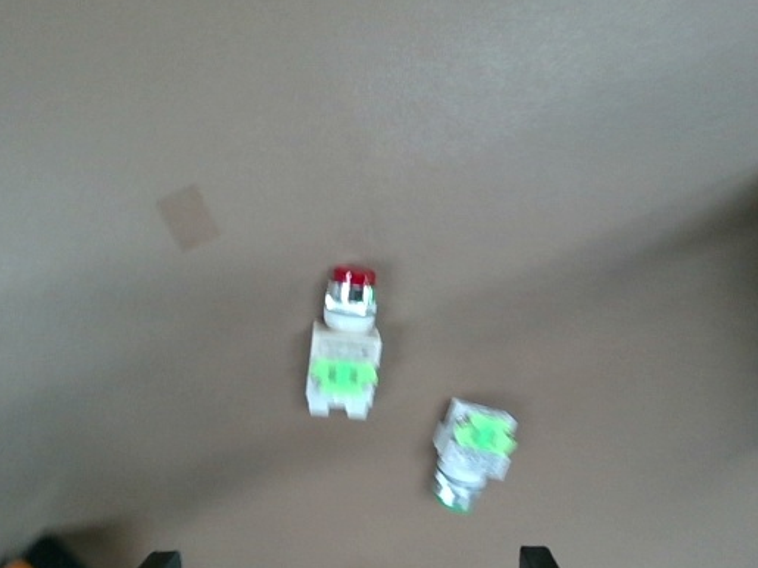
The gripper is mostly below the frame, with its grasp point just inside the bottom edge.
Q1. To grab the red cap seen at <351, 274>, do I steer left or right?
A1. left

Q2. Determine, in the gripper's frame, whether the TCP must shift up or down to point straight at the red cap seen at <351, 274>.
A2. up

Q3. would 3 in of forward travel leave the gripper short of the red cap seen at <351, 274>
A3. yes

